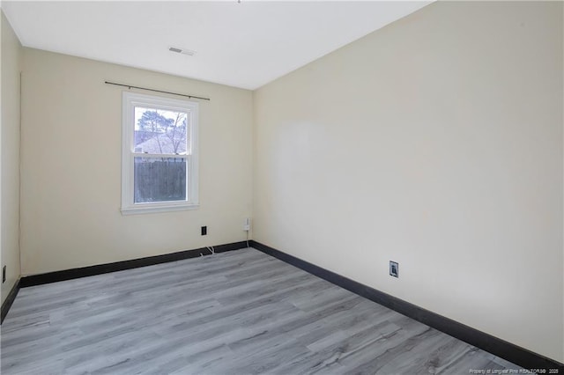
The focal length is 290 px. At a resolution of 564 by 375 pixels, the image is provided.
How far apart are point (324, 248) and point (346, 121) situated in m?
1.34

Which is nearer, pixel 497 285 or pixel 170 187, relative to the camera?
pixel 497 285

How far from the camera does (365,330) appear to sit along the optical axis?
6.83 ft

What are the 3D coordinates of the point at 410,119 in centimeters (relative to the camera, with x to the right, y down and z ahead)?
(101, -54, 225)

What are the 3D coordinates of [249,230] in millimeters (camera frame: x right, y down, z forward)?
(-489, 650, 4367)

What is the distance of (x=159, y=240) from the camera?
3.62m

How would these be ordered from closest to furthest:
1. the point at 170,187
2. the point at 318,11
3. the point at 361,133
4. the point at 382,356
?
the point at 382,356, the point at 318,11, the point at 361,133, the point at 170,187

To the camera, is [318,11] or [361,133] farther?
[361,133]

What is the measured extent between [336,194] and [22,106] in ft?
10.5

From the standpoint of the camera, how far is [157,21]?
2.34 metres

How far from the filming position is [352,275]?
278 cm

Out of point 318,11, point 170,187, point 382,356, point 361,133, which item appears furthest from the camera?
point 170,187

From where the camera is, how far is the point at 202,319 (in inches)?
88.4

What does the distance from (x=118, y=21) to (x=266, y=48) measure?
1.28 meters

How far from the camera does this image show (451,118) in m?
2.00

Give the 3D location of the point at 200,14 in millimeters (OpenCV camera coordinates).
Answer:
(-637, -1354, 2246)

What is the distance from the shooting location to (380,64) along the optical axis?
246 cm

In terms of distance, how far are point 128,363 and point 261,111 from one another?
331 centimetres

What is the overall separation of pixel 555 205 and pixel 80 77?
414cm

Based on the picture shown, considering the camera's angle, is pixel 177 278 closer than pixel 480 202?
No

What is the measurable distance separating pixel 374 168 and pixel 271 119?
1.86 meters

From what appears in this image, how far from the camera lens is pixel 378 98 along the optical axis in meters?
2.49

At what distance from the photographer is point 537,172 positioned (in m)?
1.63
